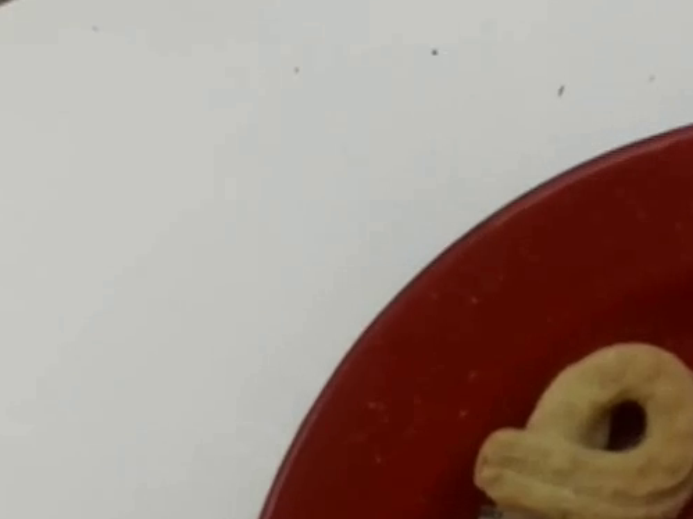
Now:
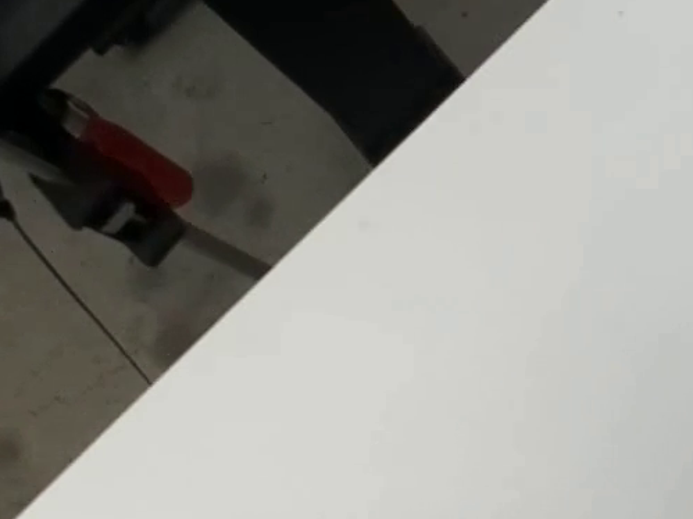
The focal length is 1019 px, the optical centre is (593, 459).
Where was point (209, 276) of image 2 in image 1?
hidden
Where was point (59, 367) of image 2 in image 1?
out of view
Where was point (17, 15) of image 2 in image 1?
out of view
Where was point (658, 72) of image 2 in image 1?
[91, 98]
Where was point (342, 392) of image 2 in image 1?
out of view
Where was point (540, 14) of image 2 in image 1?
out of view
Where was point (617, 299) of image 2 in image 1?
out of view
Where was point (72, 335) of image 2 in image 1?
out of view
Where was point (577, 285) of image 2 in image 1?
out of view
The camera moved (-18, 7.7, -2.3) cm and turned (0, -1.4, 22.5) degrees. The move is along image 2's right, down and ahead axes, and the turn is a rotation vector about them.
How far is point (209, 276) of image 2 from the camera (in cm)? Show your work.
In image 1: hidden, so can't triangulate
Depth: about 150.9 cm
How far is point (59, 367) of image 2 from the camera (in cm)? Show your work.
In image 1: out of view, so can't triangulate
Depth: about 155.8 cm
